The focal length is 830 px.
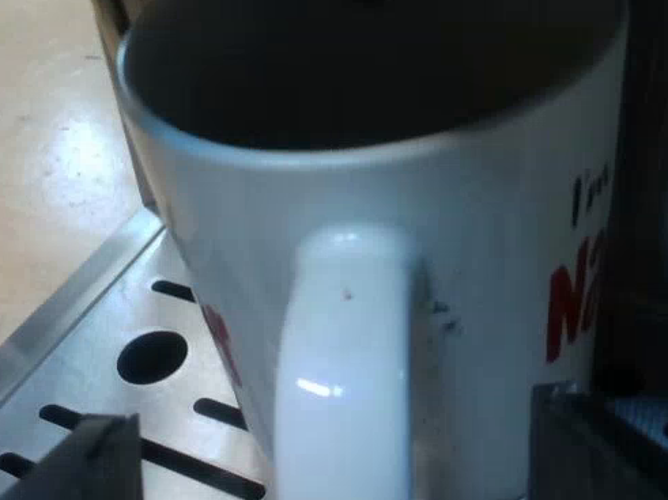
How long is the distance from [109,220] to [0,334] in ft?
0.231

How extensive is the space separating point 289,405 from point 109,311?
15.5cm

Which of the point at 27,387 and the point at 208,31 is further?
the point at 27,387

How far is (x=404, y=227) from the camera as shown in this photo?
0.380 ft

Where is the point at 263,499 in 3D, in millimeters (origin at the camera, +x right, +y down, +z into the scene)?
(-16, 55, 182)

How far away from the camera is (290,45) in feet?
0.529

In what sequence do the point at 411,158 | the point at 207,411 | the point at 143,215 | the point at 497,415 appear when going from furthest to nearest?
the point at 143,215
the point at 207,411
the point at 497,415
the point at 411,158

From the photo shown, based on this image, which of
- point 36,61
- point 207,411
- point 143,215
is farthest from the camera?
point 36,61

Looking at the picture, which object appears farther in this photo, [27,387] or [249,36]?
[27,387]

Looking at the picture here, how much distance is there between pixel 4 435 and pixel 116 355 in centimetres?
3.4

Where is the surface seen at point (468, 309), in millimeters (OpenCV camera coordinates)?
(22, 10, 133)

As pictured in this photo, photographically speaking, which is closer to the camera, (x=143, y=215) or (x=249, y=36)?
(x=249, y=36)

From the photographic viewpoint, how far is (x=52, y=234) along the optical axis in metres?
0.359

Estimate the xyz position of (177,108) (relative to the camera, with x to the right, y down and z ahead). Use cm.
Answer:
(-2.8, -2.5, 14.7)

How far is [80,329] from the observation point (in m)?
0.232

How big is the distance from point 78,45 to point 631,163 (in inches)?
15.25

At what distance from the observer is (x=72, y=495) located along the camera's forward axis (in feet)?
0.286

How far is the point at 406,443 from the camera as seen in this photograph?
0.089 m

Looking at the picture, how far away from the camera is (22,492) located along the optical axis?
0.283 feet

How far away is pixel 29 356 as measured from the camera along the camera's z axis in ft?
0.751

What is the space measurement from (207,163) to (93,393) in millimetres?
113

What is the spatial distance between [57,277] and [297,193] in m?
0.244

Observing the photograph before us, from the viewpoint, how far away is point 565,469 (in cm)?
10.3
